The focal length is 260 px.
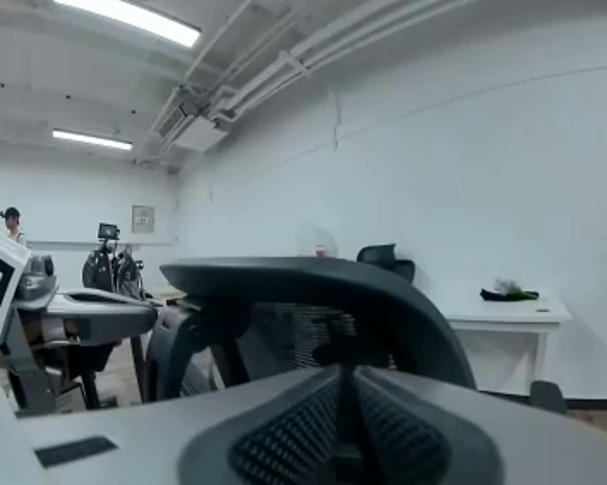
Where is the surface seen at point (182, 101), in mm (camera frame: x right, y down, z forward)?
(-1759, -1941, 3300)

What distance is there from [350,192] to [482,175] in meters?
1.110

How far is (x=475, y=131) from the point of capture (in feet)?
4.782

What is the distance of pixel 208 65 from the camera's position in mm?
2875

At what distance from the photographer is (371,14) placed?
4.872 ft

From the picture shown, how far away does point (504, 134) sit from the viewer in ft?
4.309

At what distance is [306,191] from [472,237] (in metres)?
1.669

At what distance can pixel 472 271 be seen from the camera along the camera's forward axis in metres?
1.478

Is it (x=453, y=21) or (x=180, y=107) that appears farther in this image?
(x=180, y=107)

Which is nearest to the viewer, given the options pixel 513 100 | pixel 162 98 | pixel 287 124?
pixel 513 100

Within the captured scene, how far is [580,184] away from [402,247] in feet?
4.276

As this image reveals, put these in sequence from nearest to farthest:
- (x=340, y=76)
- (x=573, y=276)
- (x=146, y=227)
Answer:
(x=573, y=276), (x=340, y=76), (x=146, y=227)

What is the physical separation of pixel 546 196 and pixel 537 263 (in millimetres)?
427

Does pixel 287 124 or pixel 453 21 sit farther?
pixel 287 124

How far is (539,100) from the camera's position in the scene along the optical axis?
1.128m

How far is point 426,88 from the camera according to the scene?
1.731m

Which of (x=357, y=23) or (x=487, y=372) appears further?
(x=357, y=23)

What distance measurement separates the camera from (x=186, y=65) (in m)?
2.988

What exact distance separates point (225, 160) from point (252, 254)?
5.625 feet

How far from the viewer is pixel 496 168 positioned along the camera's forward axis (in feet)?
4.474

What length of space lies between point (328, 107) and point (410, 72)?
92.2 cm

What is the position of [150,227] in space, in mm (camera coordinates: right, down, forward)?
(-3249, -307, 5214)

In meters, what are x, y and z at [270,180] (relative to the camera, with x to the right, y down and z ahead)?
(-0.414, -0.742, 3.096)
